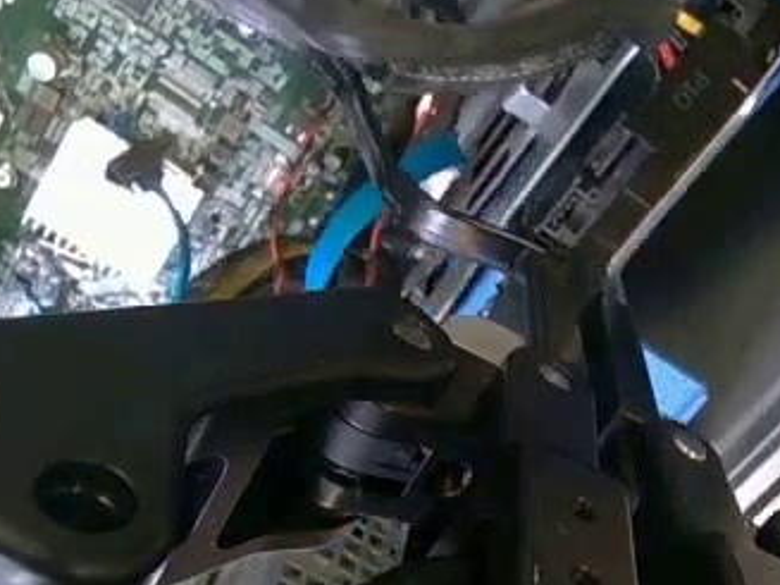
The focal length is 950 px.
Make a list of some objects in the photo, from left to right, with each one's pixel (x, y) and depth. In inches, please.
1. blue cable: [430, 156], 9.2 in
2. blue plastic latch: [681, 395], 7.6 in

